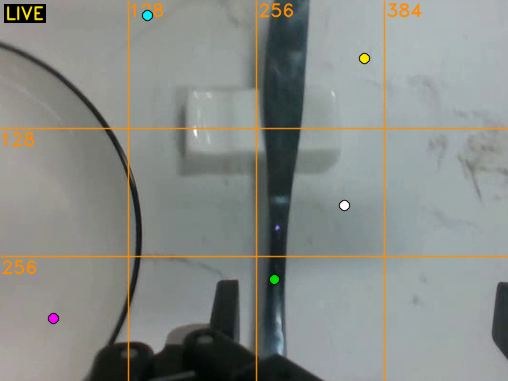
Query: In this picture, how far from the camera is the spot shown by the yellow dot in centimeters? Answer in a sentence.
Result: The spot shown by the yellow dot is at a depth of 27.8cm.
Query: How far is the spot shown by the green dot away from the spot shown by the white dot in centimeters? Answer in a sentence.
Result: The spot shown by the green dot and the spot shown by the white dot sit about 4.8cm from each other.
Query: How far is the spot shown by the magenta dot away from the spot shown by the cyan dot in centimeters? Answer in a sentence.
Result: Going straight from the spot shown by the magenta dot to the spot shown by the cyan dot covers 14.7cm.
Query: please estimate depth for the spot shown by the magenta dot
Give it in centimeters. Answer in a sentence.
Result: The spot shown by the magenta dot appears at a camera distance of 25.0cm.
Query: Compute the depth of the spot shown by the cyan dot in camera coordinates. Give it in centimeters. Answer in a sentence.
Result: The z-distance from the camera to the spot shown by the cyan dot is 28.0cm.
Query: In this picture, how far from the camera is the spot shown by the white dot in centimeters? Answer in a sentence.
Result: The photo places the spot shown by the white dot at a depth of 26.4cm.
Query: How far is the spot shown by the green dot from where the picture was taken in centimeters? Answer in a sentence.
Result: The estimated depth of the spot shown by the green dot from the camera is 25.3cm.
